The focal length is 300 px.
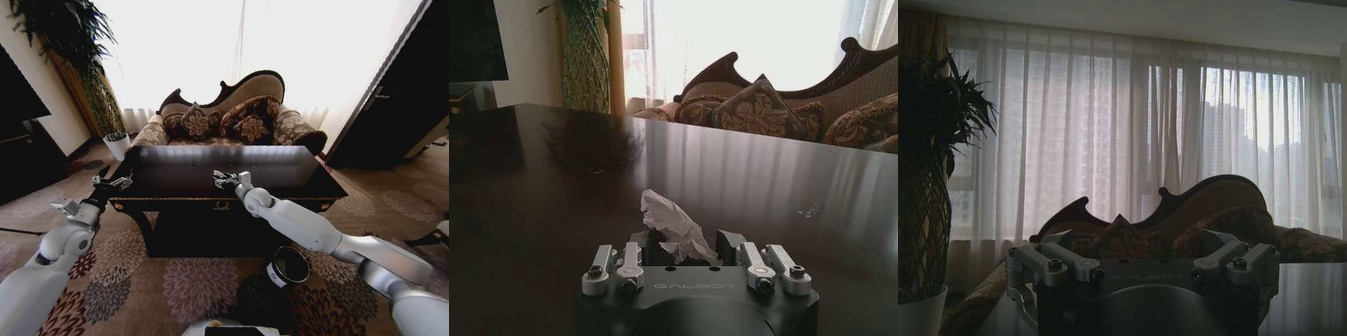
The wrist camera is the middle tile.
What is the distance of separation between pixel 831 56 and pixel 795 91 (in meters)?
0.608

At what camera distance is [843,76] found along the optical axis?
1.437 meters

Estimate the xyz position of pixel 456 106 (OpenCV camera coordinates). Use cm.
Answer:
(-136.4, -39.2, 186.2)

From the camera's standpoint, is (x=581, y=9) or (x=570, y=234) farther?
(x=581, y=9)

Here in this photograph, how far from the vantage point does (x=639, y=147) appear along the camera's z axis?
412 mm

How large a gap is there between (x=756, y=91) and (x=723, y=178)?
1.158 metres

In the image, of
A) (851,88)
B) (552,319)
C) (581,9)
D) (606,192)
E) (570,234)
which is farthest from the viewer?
(581,9)

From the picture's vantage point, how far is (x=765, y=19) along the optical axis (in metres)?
2.026

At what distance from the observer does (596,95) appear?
2.088 m

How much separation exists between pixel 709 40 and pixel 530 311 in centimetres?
233.8

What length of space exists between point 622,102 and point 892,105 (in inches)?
78.51

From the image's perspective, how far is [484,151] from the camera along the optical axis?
391 mm

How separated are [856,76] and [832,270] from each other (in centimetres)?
151.4

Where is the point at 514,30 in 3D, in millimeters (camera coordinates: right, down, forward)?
(-1212, -1050, 2266)

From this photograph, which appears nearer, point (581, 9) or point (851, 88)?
point (851, 88)

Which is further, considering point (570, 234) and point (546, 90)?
point (546, 90)

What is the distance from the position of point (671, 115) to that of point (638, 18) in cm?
131.3

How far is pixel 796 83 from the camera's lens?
206.7 cm

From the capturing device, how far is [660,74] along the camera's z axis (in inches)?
98.51

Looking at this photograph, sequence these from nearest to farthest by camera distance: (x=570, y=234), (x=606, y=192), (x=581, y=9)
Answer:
(x=570, y=234) < (x=606, y=192) < (x=581, y=9)

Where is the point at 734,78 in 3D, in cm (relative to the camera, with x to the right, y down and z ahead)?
(33.4, -49.0, 165.5)

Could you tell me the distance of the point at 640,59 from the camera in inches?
101.20

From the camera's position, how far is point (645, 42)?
8.093ft
